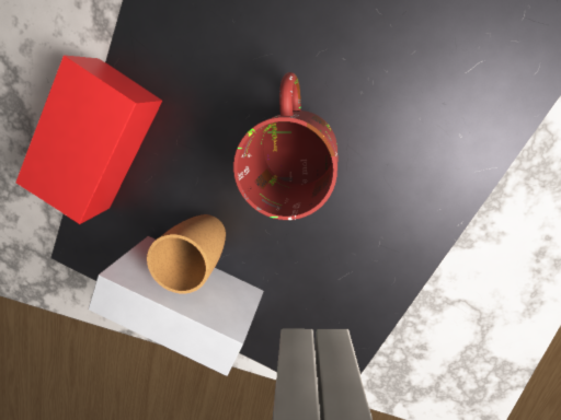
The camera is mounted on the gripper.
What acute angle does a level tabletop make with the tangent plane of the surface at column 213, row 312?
About 90 deg
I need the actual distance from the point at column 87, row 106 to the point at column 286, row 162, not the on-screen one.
About 195 millimetres
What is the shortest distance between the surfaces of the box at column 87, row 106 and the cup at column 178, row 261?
About 81 millimetres
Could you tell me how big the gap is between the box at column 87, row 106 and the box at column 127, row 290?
About 55 millimetres
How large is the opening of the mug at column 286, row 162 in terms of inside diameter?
About 75 millimetres
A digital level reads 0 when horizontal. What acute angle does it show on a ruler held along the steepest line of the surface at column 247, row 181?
About 90 deg
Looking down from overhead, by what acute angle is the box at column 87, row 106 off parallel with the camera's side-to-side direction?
About 57 deg
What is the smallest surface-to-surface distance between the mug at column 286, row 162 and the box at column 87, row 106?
About 110 millimetres
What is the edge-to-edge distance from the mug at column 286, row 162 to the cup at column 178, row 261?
About 71 millimetres
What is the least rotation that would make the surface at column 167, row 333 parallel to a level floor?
About 0 deg
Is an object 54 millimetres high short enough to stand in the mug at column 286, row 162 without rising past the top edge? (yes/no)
Yes
